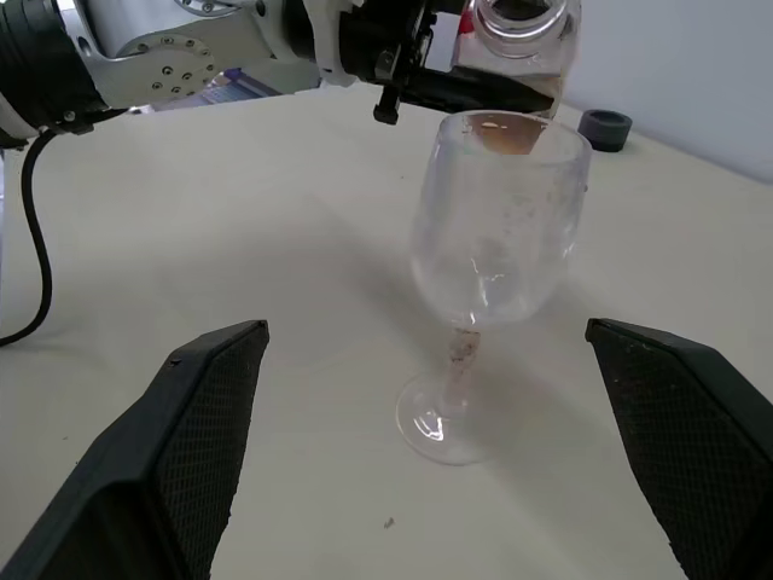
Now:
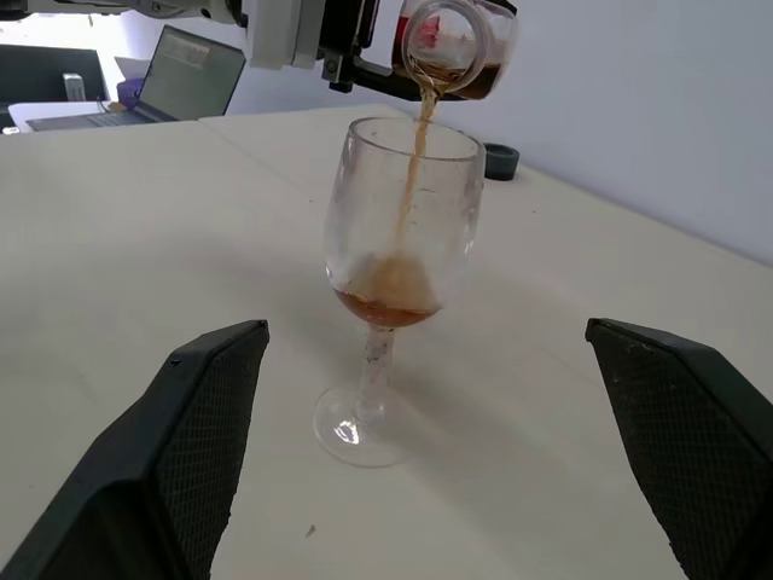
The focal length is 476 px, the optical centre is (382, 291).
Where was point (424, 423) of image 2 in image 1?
[507, 423]
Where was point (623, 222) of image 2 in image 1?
[756, 201]
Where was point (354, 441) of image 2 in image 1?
[435, 436]
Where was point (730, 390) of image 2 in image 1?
on the gripper
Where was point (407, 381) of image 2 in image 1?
[492, 376]
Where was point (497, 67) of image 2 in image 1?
moved
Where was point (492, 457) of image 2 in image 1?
[578, 465]
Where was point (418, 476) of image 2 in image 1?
[498, 478]
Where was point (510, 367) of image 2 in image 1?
hidden
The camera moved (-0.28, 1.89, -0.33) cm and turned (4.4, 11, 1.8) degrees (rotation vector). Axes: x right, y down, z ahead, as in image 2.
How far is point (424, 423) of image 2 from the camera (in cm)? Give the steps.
Match in image 1: (507, 423)
Lens distortion: small
Corrected for the turn = (507, 423) rotated by (-4.4, -11, -1.8) degrees = (419, 456)
Parallax in y = 456 - 423 = 33 px
Pixels from centre = 456 - 291 = 165 px
Depth = (focal length · move down - pixels from centre · move ahead) / parallax = (476 · 1.89 - 165 · (-0.33)) / 33 = (899.64 - (-54.45)) / 33 = 954.09 / 33 = 28.9 cm
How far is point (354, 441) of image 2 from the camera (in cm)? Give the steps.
Match in image 1: (435, 436)
Lens distortion: small
Corrected for the turn = (435, 436) rotated by (-4.4, -11, -1.8) degrees = (349, 476)
Parallax in y = 476 - 441 = 35 px
Pixels from centre = 476 - 291 = 185 px
Depth = (focal length · move down - pixels from centre · move ahead) / parallax = (476 · 1.89 - 185 · (-0.33)) / 35 = (899.64 - (-61.05)) / 35 = 960.69 / 35 = 27.4 cm
